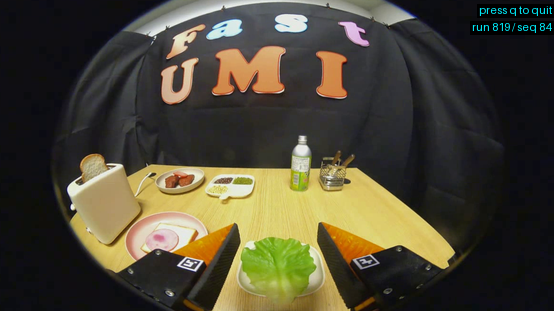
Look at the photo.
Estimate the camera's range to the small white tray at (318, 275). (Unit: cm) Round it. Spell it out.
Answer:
eighteen centimetres
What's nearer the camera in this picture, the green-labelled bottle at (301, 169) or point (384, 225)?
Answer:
point (384, 225)
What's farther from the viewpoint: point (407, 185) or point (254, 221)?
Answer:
point (407, 185)
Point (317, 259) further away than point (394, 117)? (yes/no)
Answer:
no
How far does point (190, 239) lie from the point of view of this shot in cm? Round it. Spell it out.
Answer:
twenty-four centimetres
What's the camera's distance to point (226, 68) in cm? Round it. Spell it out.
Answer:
sixty-seven centimetres
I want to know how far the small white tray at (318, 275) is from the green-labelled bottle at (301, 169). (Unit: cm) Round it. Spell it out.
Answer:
thirty-seven centimetres
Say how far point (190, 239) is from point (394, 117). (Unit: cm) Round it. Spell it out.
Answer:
one hundred three centimetres
